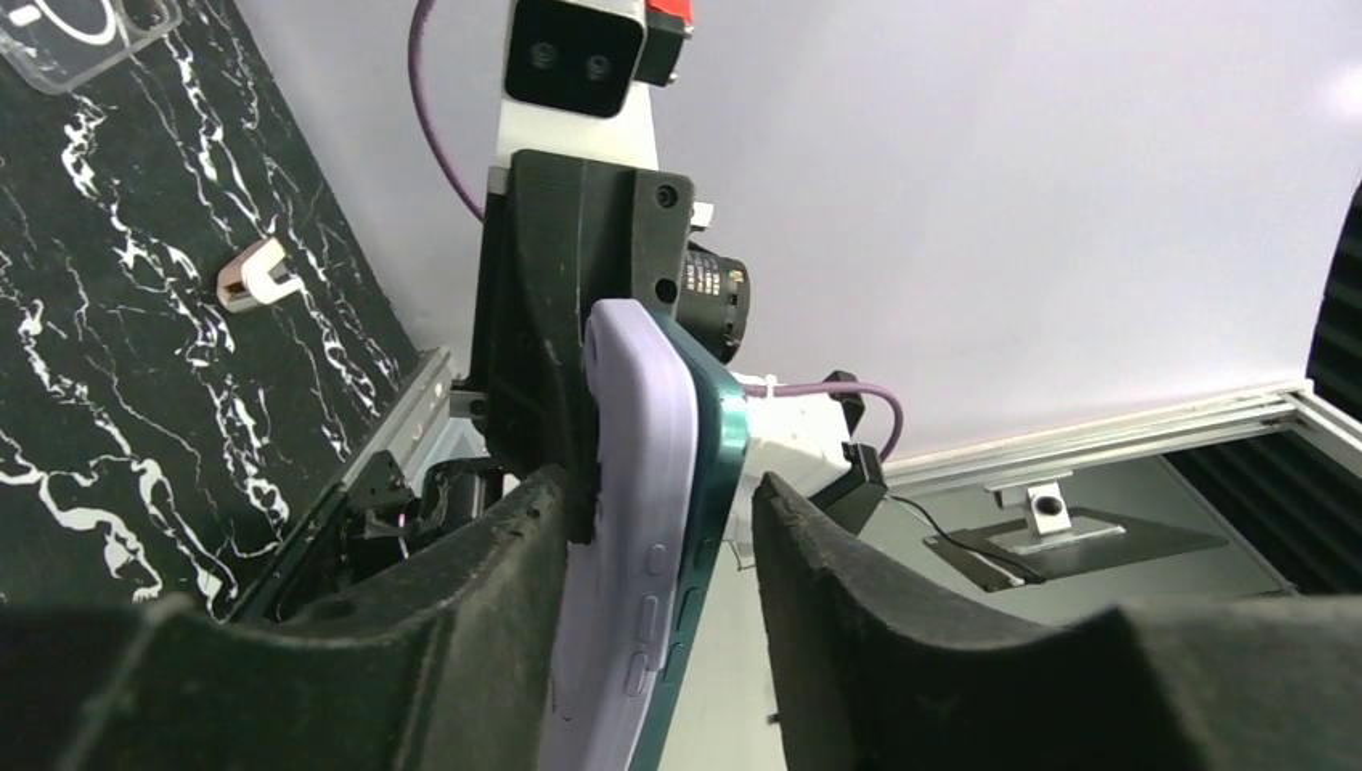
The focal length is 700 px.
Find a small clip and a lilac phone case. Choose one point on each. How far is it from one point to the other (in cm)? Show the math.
Small clip: at (257, 280), depth: about 49.3 cm
Lilac phone case: at (627, 566), depth: about 14.8 cm
Difference in the image plane: about 30.8 cm
Depth difference = 49.3 - 14.8 = 34.5 cm
Straight-line distance = sqrt(difference in the image plane^2 + depth difference^2) = sqrt(30.8^2 + 34.5^2) = 46.2 cm
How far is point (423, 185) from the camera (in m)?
0.686
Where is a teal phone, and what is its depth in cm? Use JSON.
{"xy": [721, 400], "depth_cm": 15.0}
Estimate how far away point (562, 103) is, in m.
0.231
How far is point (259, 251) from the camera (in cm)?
50.3
